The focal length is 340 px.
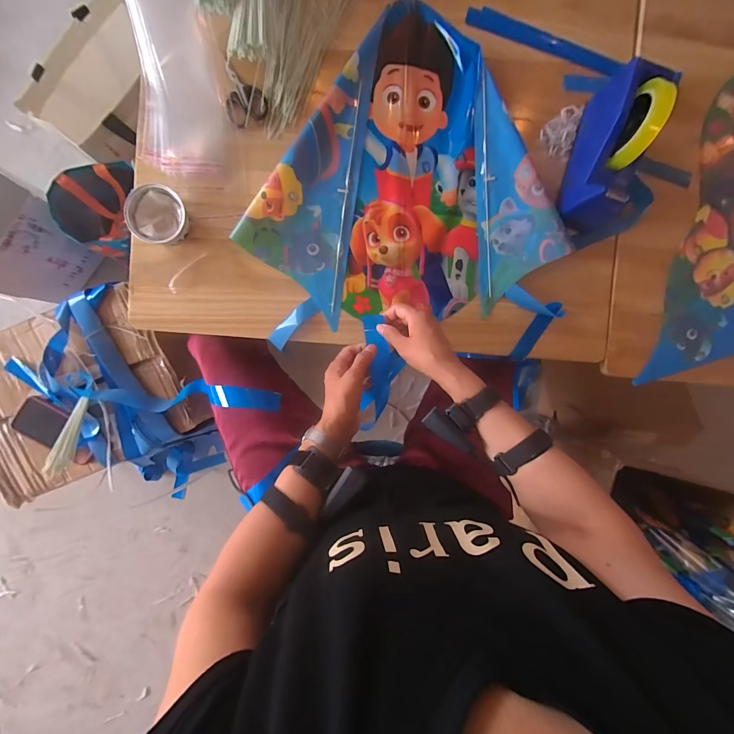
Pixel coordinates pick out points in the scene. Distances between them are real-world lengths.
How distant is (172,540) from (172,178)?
112.1cm

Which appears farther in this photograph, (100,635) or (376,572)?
(100,635)

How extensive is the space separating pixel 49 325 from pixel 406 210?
2.470ft

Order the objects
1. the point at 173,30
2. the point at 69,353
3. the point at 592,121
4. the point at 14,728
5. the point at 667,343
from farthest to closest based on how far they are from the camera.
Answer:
the point at 14,728 > the point at 69,353 > the point at 667,343 > the point at 592,121 > the point at 173,30

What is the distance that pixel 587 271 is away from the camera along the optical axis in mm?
588

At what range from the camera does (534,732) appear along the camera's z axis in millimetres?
165

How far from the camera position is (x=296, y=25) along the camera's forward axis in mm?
507

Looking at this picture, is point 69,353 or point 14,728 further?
point 14,728

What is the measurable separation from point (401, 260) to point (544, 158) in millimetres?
306

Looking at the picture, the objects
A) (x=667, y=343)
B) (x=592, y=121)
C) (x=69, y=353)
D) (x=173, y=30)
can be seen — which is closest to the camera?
(x=173, y=30)

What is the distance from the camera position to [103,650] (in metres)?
1.138

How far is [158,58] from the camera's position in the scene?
0.474 metres

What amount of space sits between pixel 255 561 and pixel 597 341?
2.023 ft

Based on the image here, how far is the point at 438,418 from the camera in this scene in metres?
0.429

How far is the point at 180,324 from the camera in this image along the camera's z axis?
1.743 feet

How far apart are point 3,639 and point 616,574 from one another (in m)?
1.717

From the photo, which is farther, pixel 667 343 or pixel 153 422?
pixel 153 422

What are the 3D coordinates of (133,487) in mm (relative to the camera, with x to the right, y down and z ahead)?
(-700, 361, 1007)

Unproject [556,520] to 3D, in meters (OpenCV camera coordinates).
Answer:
(0.207, 0.167, 0.367)

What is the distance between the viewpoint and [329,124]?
1.736ft

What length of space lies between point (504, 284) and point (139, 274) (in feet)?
1.895

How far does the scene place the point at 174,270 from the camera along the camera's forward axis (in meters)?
0.522

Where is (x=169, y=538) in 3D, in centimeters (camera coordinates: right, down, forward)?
(-65.6, 57.0, 111.5)
